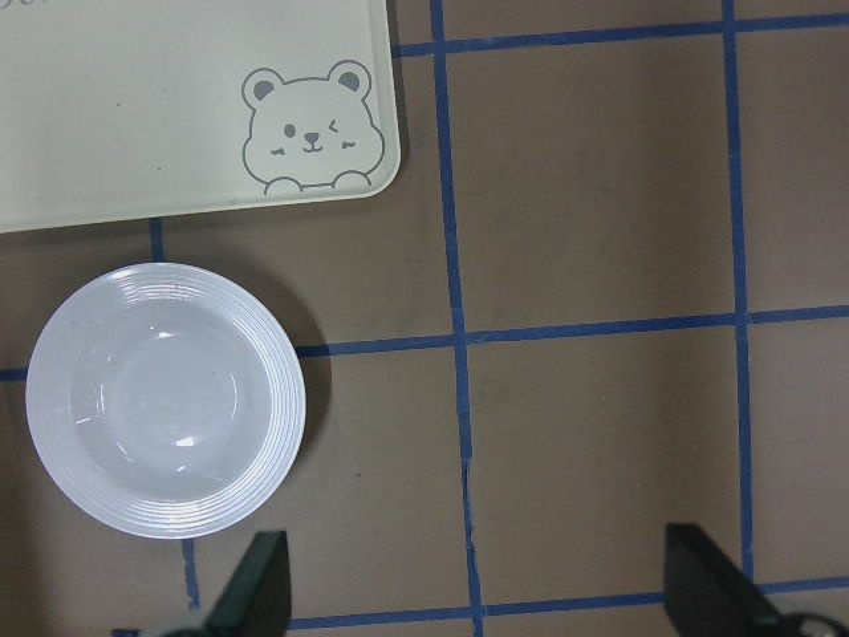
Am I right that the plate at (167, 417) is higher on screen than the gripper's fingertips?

Yes.

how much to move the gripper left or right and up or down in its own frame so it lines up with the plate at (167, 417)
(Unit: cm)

Left: 23.2 cm and down: 5.8 cm.

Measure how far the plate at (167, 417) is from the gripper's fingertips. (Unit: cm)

About 42.7 cm.

